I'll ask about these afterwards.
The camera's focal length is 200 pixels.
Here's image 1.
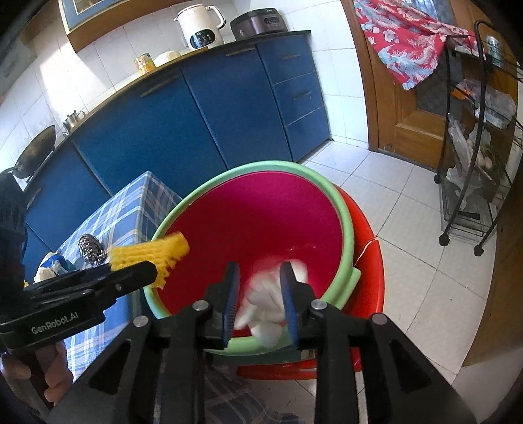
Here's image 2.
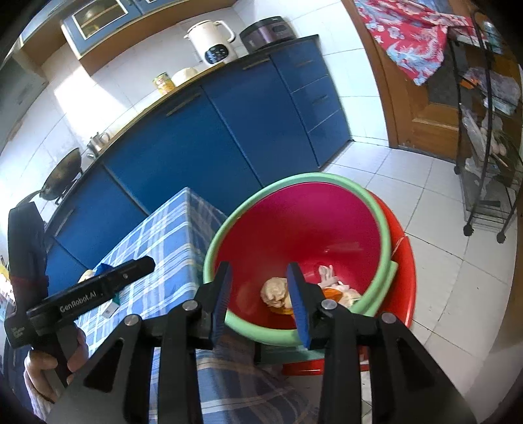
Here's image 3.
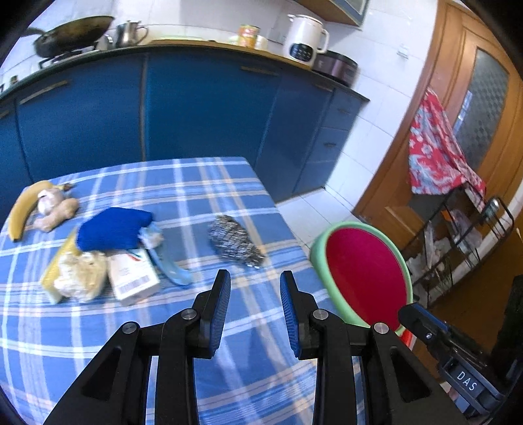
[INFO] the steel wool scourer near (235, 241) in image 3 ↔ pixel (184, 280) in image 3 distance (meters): 0.07
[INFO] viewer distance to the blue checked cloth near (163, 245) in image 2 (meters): 0.34
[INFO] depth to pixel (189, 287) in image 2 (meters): 0.23
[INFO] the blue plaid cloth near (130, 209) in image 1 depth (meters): 0.31
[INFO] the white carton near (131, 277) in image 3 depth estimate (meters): 0.17
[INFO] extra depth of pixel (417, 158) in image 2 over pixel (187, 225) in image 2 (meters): 0.51
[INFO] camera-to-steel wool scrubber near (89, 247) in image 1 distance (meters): 0.23
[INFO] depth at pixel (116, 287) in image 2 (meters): 0.13
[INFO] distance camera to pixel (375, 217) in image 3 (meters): 1.25
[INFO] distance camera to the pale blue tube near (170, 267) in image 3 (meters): 0.20
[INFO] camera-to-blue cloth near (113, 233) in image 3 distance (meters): 0.17
